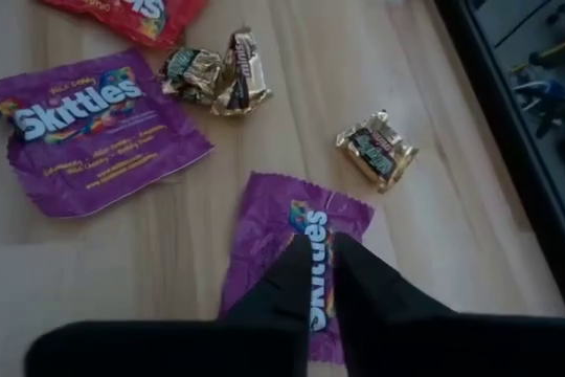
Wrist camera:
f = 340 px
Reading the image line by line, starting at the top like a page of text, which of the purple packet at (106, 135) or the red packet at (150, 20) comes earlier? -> the red packet
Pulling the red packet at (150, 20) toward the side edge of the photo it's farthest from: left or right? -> right
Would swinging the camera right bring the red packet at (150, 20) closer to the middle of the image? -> no
